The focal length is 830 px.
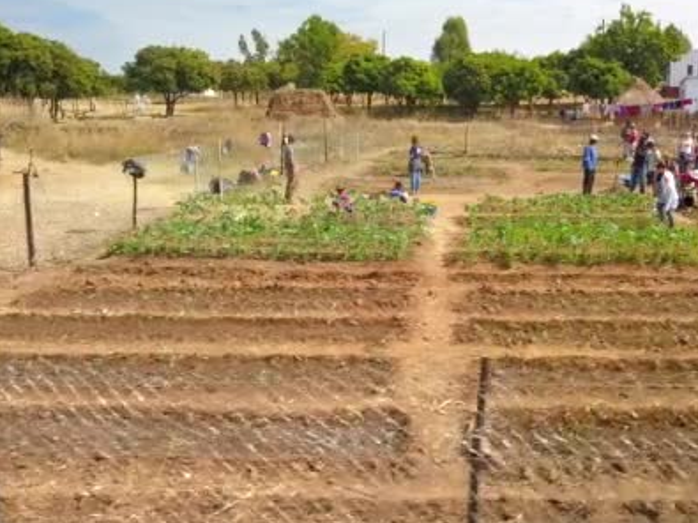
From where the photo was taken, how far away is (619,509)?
209 inches

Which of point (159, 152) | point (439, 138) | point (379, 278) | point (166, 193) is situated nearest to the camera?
point (379, 278)

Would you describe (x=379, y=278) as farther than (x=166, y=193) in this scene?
No

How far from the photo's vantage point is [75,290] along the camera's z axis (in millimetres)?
11075

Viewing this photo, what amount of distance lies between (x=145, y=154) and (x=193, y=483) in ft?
82.0

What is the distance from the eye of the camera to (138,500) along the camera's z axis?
555 cm

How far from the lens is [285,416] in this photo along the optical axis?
22.8 ft

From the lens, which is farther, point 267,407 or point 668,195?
point 668,195

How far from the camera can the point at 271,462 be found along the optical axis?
6.12 m

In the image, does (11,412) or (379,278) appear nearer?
(11,412)

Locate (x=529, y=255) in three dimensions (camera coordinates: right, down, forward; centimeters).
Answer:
(277, -9, 1262)

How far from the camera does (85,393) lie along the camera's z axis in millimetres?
7719

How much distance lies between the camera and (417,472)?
19.5ft

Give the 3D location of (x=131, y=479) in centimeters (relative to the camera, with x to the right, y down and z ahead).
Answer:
(-148, 150, 589)

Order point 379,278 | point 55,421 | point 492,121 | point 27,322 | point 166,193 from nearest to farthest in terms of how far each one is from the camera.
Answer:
point 55,421 → point 27,322 → point 379,278 → point 166,193 → point 492,121

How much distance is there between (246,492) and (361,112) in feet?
170

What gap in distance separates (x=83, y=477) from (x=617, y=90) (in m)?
53.2

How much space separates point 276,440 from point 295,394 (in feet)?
3.44

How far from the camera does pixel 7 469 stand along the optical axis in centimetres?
614

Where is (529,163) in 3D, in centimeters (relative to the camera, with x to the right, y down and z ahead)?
(611, -333, 2785)

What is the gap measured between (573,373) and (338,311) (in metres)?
3.20

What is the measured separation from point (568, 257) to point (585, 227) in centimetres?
175

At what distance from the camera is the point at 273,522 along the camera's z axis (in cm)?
530
